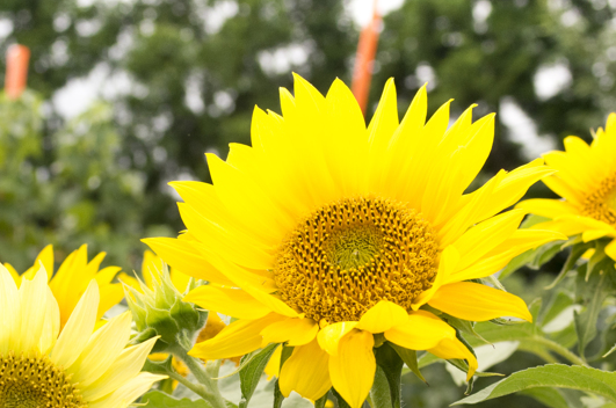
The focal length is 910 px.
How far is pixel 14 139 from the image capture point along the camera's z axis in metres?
4.06

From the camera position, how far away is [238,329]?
50 cm

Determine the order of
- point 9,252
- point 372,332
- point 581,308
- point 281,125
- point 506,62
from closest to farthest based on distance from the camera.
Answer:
point 372,332 < point 281,125 < point 581,308 < point 9,252 < point 506,62

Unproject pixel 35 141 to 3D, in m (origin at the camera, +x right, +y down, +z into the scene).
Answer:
(-1.29, -0.30, 4.24)

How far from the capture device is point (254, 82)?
11.8 m

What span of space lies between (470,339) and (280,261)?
0.13m

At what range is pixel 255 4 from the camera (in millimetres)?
11677

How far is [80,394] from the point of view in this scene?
0.51m

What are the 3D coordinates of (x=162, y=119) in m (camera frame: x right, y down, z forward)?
(-1.98, -1.15, 12.33)

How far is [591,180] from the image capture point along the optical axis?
0.79 metres

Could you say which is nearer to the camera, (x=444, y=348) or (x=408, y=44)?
(x=444, y=348)

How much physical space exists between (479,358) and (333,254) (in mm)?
297

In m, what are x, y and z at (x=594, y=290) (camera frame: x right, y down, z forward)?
(0.22, 0.07, 0.74)

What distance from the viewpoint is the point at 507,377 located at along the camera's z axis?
57 centimetres

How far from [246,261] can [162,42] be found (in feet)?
38.4

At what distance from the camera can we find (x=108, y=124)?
4.57 m

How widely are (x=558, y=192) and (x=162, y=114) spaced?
11.8 m

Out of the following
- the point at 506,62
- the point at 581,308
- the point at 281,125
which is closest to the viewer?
the point at 281,125

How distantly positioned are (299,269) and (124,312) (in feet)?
0.35

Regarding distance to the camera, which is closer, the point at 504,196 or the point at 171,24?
the point at 504,196

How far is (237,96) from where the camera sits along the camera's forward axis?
12.1 meters

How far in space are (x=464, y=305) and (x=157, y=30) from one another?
38.9 feet

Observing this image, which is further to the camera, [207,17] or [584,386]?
[207,17]
